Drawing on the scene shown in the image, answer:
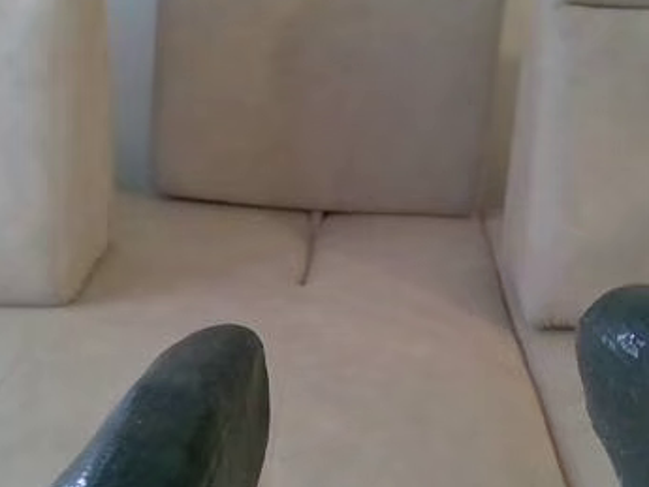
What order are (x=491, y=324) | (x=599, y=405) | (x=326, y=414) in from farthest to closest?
(x=491, y=324), (x=326, y=414), (x=599, y=405)

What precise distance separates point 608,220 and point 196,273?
0.517 metres

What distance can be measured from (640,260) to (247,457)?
34.49 inches

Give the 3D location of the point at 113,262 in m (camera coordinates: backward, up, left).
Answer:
(-1.005, -0.026, 0.277)

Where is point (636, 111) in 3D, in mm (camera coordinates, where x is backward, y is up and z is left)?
(-862, 151, -360)

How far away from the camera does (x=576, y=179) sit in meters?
0.867

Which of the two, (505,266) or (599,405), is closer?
(599,405)

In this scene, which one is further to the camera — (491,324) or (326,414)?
(491,324)

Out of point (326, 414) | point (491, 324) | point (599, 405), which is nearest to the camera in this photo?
point (599, 405)

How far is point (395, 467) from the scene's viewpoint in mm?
680

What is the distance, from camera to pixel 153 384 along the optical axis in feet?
0.259

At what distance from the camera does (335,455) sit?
0.690 metres

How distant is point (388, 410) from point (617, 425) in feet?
2.231

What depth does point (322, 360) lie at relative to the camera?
32.21 inches

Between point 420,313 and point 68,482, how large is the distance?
87.8 cm

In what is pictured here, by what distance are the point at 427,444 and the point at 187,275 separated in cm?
41.5

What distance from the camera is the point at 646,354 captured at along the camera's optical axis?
0.082 metres

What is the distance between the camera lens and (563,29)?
86.7 cm

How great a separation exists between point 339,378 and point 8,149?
448mm

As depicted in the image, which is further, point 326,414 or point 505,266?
point 505,266

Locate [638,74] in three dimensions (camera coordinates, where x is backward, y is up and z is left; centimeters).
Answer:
(-86.1, 19.5, -36.2)

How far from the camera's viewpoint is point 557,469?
27.81 inches

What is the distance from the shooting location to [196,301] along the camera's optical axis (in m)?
0.919
